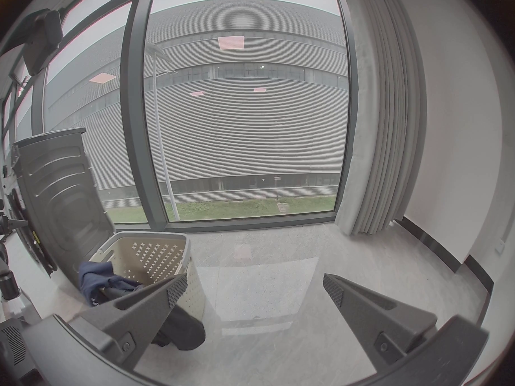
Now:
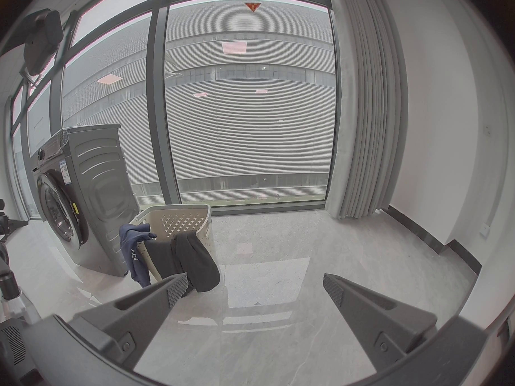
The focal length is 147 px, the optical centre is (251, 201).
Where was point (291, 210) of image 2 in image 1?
[295, 224]
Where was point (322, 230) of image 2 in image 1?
[333, 252]
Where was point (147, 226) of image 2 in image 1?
[110, 265]
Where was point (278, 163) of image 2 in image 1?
[281, 169]
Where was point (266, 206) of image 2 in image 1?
[266, 221]
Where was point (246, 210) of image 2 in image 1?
[242, 226]
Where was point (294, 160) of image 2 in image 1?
[300, 166]
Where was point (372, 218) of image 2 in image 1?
[386, 233]
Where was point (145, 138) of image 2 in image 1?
[122, 141]
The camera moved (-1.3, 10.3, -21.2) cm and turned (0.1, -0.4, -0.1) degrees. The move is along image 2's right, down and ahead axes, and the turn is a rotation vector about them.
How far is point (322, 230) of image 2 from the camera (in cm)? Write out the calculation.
Same point in image 1: (333, 252)
Lens distortion: too large to triangulate
Depth ~ 104.8 cm
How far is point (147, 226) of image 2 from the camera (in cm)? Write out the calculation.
Same point in image 1: (110, 265)
Lens distortion: too large to triangulate
Depth ~ 56.0 cm
